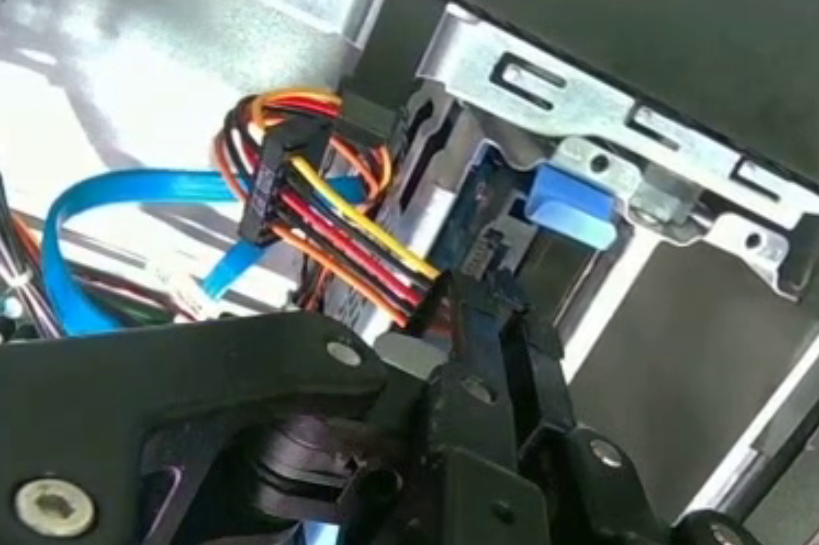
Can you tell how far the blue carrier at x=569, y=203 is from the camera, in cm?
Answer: Approx. 15.8 centimeters
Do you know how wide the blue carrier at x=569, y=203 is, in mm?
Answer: Approx. 10 millimeters
